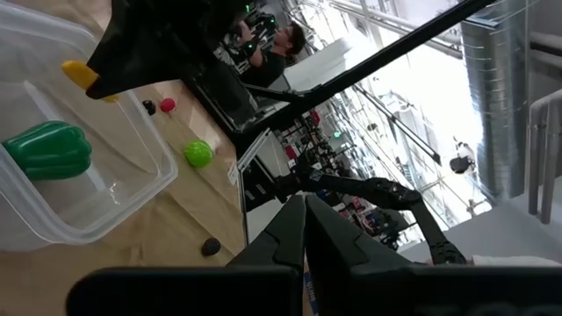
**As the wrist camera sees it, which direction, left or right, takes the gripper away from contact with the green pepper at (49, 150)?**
Right.

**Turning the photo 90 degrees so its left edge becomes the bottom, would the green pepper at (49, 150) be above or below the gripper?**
Below.

